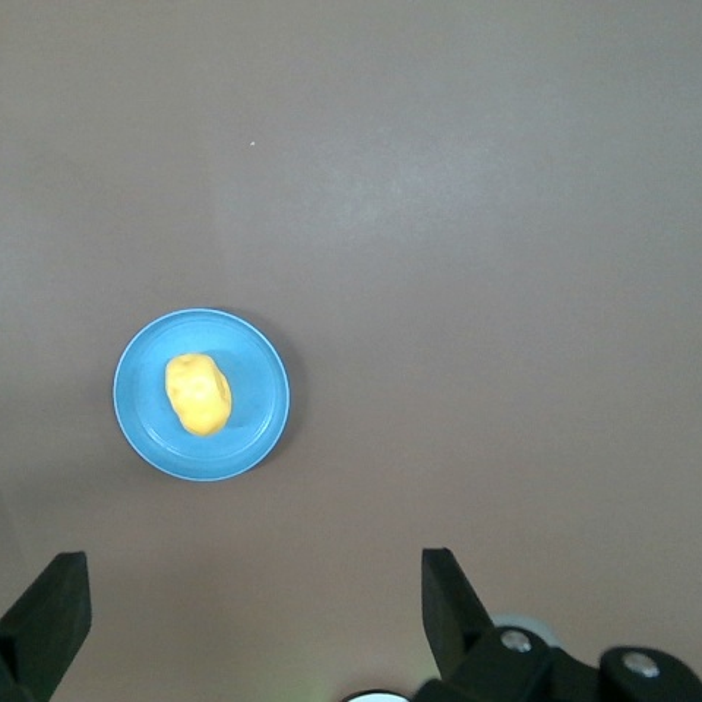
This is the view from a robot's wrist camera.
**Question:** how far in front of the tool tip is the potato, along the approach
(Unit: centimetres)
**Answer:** 42.4 centimeters

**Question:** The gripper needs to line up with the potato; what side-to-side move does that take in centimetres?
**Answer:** left: 8.2 centimeters

